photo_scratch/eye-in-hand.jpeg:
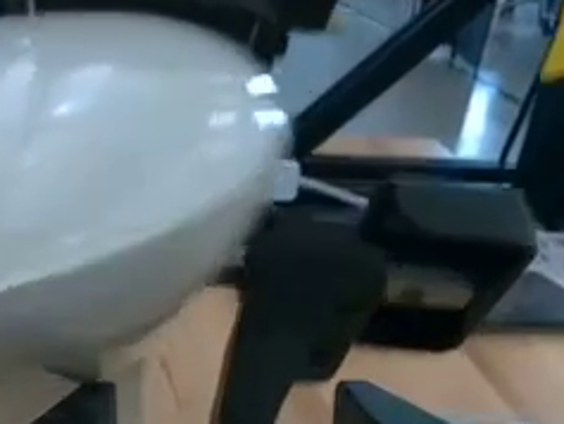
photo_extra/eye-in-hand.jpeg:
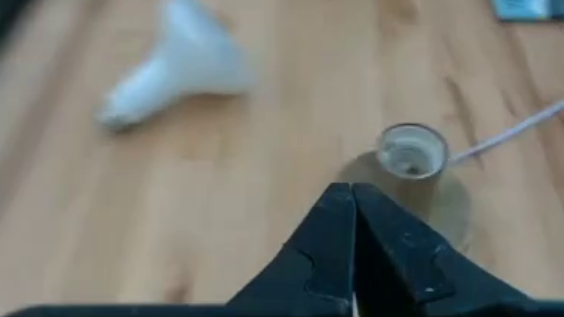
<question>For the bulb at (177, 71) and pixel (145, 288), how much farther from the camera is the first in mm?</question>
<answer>78 mm</answer>
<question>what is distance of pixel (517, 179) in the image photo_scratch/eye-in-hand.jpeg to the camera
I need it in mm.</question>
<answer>589 mm</answer>
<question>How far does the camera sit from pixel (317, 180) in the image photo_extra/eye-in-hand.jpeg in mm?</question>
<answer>356 mm</answer>
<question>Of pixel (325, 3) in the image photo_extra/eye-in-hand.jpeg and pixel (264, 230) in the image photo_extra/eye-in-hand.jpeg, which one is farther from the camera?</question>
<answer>pixel (325, 3) in the image photo_extra/eye-in-hand.jpeg</answer>
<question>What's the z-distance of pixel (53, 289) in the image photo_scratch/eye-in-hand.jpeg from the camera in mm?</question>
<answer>84 mm</answer>
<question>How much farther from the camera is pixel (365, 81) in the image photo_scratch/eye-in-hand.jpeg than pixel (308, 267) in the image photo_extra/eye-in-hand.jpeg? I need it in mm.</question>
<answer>451 mm</answer>
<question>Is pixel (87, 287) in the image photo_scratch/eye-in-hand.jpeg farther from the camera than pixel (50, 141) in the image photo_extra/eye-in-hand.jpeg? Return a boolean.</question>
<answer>false</answer>
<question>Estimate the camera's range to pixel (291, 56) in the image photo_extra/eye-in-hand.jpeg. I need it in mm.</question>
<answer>436 mm</answer>
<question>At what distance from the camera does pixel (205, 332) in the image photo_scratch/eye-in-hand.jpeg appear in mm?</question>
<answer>390 mm</answer>
